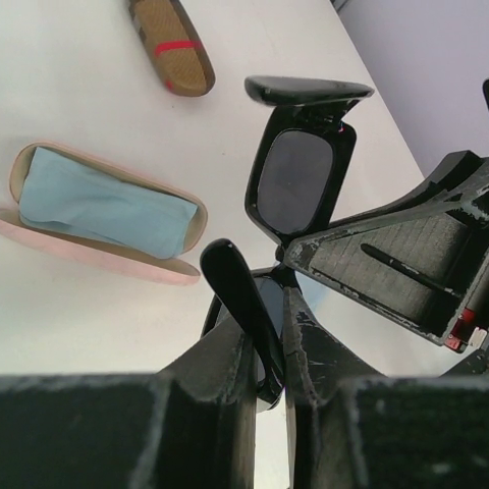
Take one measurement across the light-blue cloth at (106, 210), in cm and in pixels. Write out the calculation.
Physical size ≈ 13.3 cm
Edges: (25, 183), (184, 236)
Size in the image = √((184 - 25)² + (236 - 183)²) = 168 px
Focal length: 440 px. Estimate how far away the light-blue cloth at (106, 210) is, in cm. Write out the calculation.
Distance from the camera = focal length × physical size / size in the image = 440 × 13.3 / 168 = 34.8 cm
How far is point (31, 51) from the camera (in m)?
0.414
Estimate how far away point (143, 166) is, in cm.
43.4
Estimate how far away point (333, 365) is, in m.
0.083
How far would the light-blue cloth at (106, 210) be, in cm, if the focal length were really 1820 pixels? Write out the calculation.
Distance from the camera = focal length × physical size / size in the image = 1820 × 13.3 / 168 = 144.1 cm
